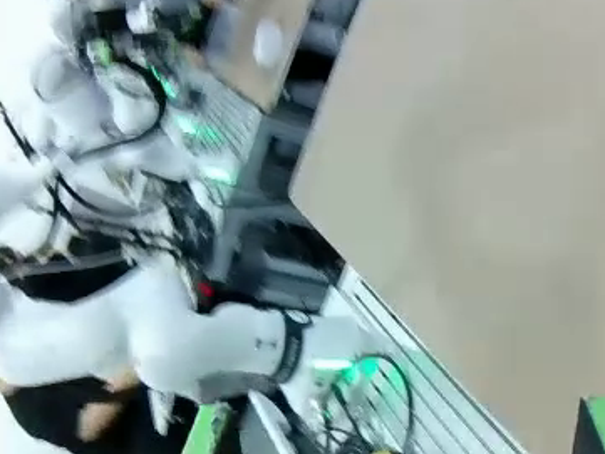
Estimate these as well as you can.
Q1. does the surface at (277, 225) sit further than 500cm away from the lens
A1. no

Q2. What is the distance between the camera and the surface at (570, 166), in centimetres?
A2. It's about 52.4cm away.

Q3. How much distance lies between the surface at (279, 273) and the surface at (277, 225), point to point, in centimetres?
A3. About 19.7cm apart.

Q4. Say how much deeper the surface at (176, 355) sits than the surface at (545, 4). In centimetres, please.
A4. The gap is 25.2cm.

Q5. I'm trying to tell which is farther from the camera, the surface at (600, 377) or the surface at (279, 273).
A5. The surface at (279, 273) is farther.

